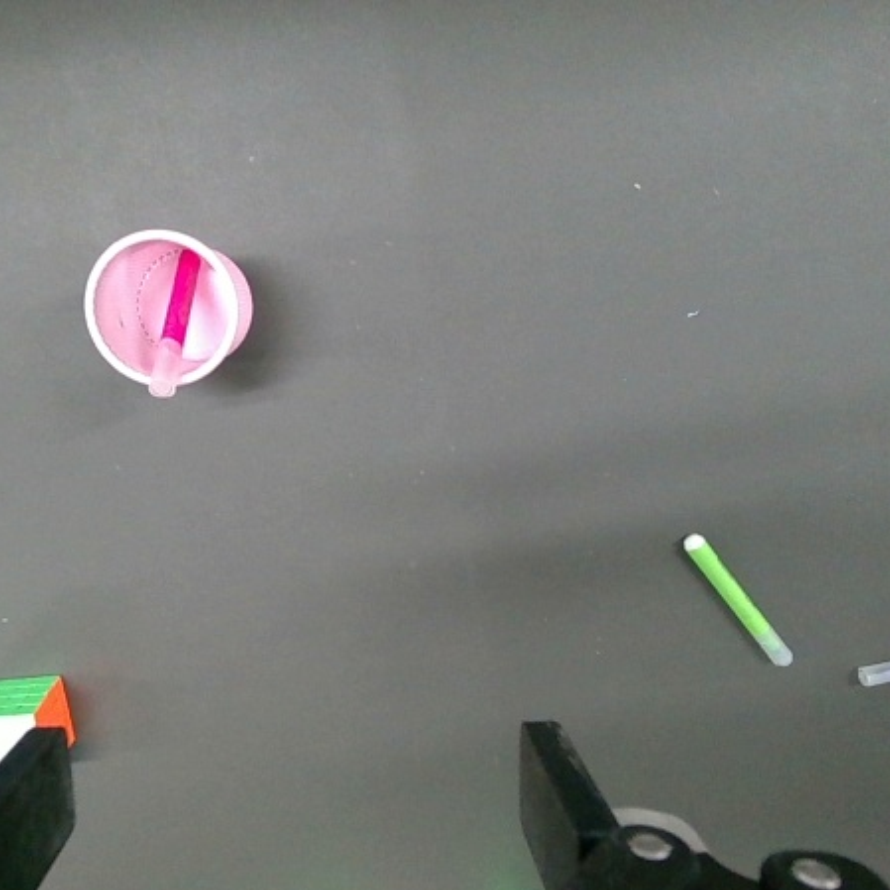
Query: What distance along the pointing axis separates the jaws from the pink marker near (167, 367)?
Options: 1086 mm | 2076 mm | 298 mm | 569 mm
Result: 298 mm
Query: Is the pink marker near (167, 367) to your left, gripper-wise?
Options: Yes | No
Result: Yes
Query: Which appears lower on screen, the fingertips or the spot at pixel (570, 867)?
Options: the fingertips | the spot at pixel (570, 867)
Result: the spot at pixel (570, 867)
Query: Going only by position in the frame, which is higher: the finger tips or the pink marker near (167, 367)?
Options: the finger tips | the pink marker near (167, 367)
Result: the pink marker near (167, 367)
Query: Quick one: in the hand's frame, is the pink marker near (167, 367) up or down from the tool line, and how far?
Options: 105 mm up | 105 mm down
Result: 105 mm up
